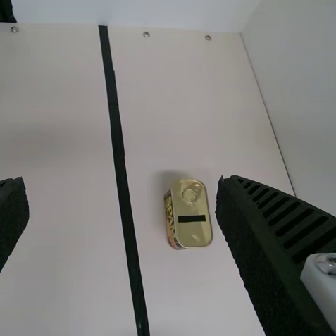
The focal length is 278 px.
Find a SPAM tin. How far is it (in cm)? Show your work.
Position in the image: (190, 234)
Opposite edges: (184, 179), (191, 247)
Apparent span = √((191 − 184)² + (247 − 179)²) = 68 px
True span ≈ 9.9 cm
Depth = focal length × true span / apparent span = 278 × 9.9 / 68 = 40.5 cm
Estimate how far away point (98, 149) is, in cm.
46.0
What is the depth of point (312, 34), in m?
0.449
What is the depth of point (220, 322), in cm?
39.7
